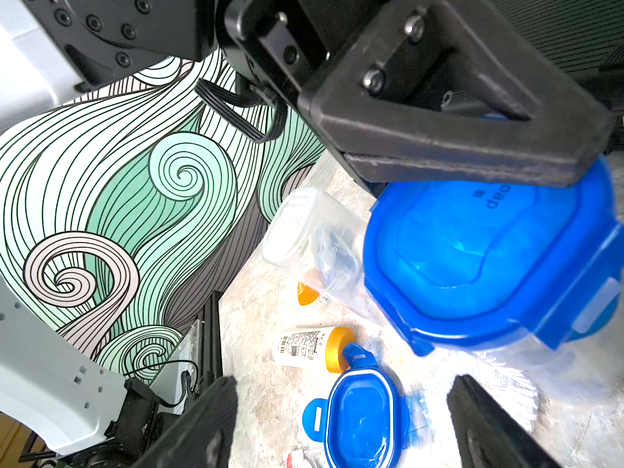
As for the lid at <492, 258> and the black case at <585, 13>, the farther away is the black case.
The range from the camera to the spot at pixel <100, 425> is 0.349 meters.
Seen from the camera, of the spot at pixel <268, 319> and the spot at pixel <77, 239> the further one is the spot at pixel <77, 239>.
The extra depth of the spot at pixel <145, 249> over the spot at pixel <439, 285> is 0.528 meters.
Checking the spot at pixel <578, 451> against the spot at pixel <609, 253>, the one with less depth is the spot at pixel <609, 253>.
